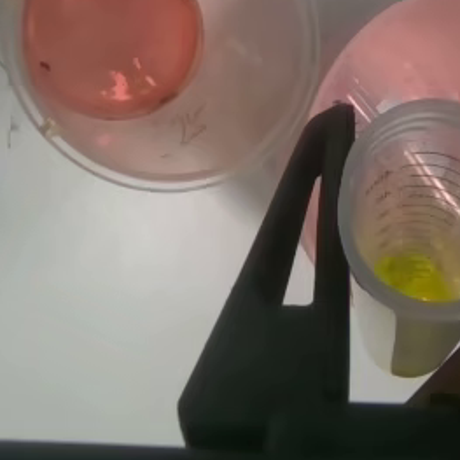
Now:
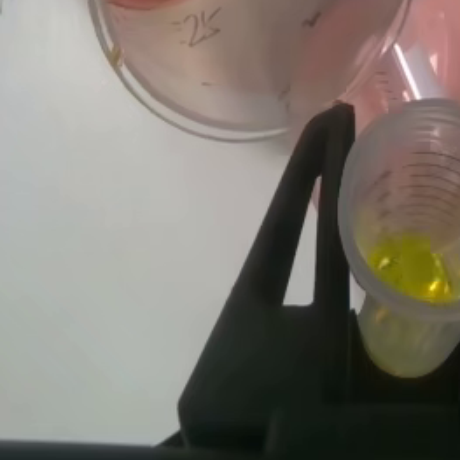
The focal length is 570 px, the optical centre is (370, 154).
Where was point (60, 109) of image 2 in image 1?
[76, 223]
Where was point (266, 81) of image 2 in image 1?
[263, 163]
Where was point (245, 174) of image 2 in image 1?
hidden
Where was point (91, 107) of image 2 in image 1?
[104, 216]
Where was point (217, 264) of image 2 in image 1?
hidden
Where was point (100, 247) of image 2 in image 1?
[139, 351]
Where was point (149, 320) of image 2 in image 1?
hidden
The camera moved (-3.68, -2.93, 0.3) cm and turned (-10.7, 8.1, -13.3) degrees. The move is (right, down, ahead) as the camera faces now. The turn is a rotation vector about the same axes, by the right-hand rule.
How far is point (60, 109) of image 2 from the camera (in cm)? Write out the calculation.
In image 1: (76, 223)
Lens distortion: small
With the camera's turn undone = (76, 223) rotated by (10.7, -8.1, 13.3) degrees = (-33, 32)
Parallax in x = -33 − 60 = -93 px
Pixels from centre = -33 − 370 = -403 px
Depth = (focal length × move right − pixels from centre × move ahead) ÷ parallax = (570 × (-3.68) − (-403) × 0.3) ÷ (-93) = (-2097.6 − (-120.9)) ÷ (-93) = -1976.7 ÷ (-93) = 21.3 cm
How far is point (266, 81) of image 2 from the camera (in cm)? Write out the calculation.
In image 1: (263, 163)
Lens distortion: small
With the camera's turn undone = (263, 163) rotated by (10.7, -8.1, 13.3) degrees = (188, 18)
Parallax in x = 188 − 266 = -78 px
Pixels from centre = 188 − 370 = -182 px
Depth = (focal length × move right − pixels from centre × move ahead) ÷ parallax = (570 × (-3.68) − (-182) × 0.3) ÷ (-78) = (-2097.6 − (-54.6)) ÷ (-78) = -2043 ÷ (-78) = 26.2 cm
